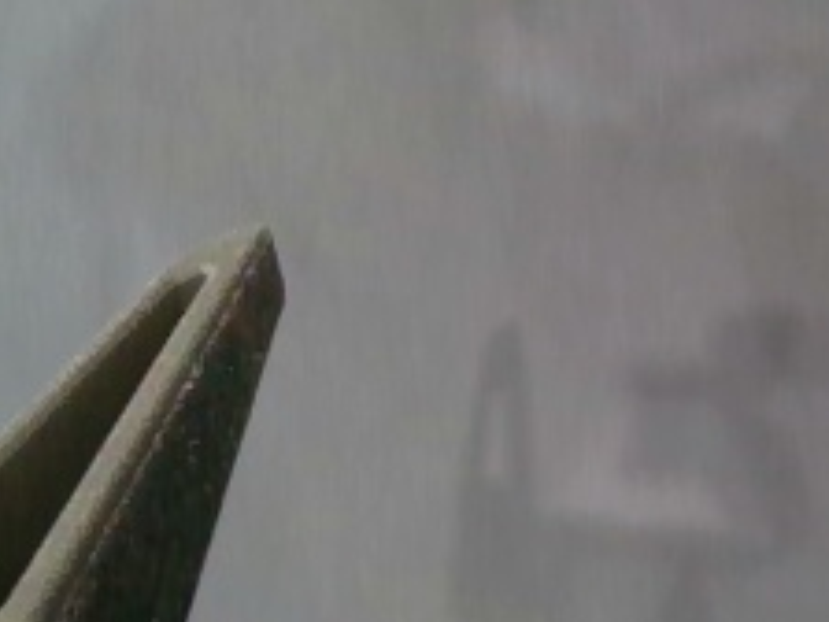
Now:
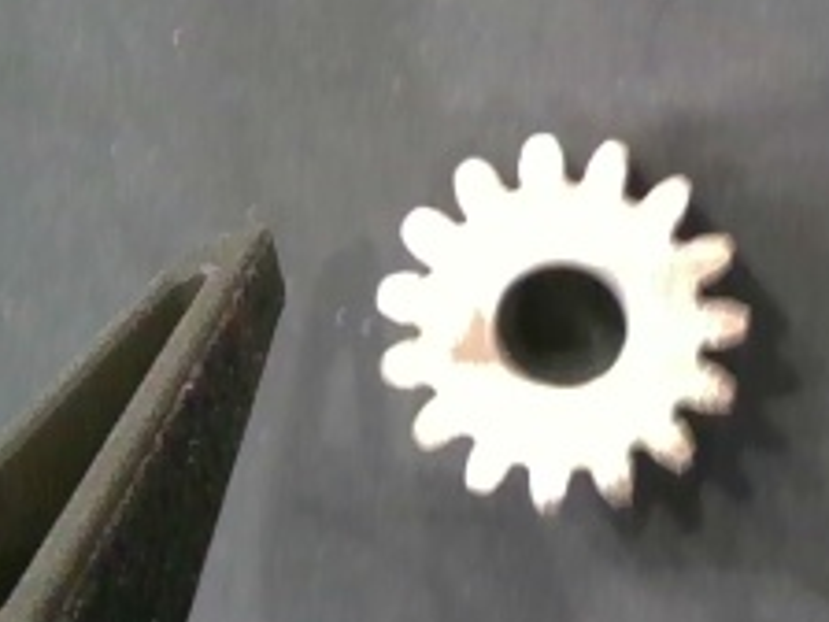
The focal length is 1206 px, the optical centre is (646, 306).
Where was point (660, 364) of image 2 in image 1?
out of view
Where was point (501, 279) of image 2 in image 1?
out of view
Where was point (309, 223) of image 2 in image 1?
out of view
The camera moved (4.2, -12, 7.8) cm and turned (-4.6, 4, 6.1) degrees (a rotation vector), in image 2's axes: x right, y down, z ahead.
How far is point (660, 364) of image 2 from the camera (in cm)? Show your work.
Same point in image 1: out of view, so can't triangulate
Depth: about 13.8 cm
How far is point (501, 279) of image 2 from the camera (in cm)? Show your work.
Same point in image 1: out of view, so can't triangulate
Depth: about 13.7 cm
